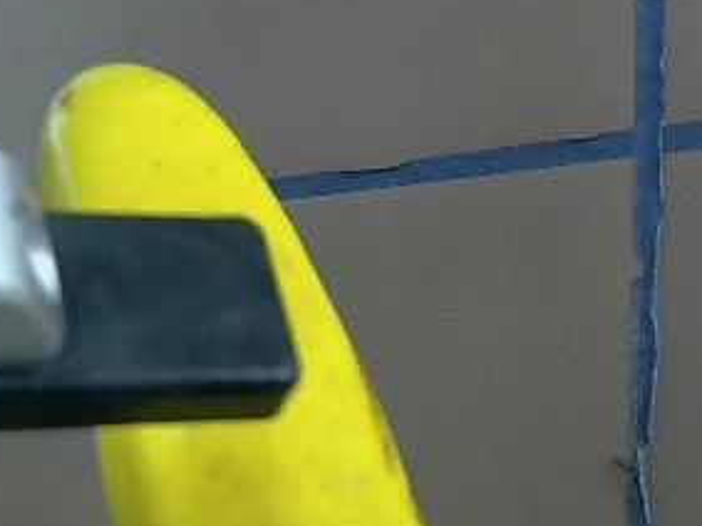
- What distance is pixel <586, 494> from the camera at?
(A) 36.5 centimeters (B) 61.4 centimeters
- (A)
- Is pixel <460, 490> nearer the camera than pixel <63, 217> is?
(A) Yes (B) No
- (B)
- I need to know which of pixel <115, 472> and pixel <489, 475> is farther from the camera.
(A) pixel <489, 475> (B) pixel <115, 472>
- (A)
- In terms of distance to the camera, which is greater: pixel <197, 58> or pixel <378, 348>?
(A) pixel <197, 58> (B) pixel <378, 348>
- (A)
